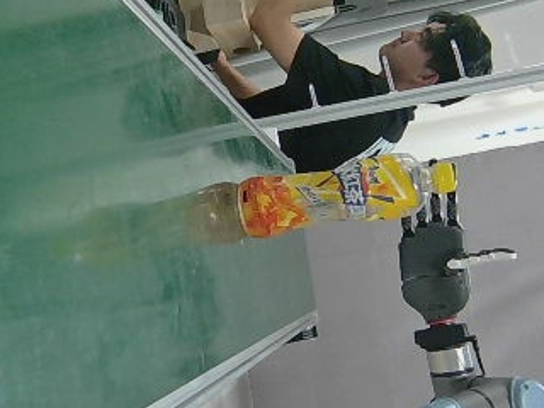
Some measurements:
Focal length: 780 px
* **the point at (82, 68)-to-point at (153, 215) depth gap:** 9.5 cm
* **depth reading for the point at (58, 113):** 36.0 cm
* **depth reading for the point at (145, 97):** 51.9 cm
